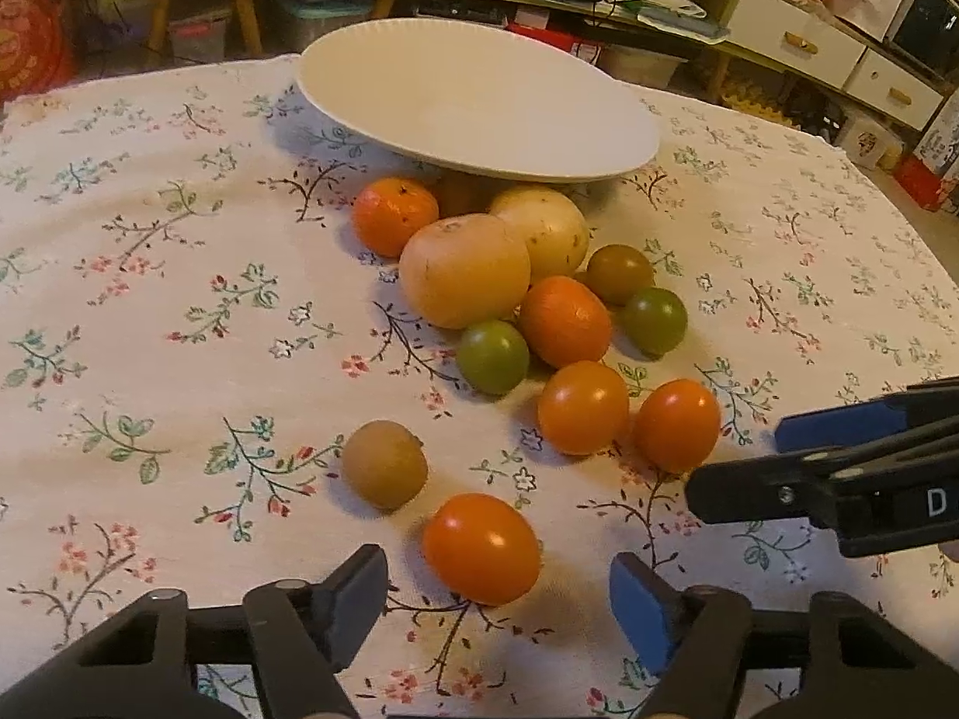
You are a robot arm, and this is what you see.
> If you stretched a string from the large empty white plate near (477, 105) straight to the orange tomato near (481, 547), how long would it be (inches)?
Approx. 11.5in.
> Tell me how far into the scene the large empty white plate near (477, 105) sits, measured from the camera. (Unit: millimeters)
Approx. 329mm.
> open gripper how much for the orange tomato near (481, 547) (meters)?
Approx. 0.036m.
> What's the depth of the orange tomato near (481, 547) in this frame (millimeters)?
Approx. 159mm.
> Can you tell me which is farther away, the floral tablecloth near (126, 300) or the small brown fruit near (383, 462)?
The floral tablecloth.
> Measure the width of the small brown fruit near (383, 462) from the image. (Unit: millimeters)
Approx. 27mm.
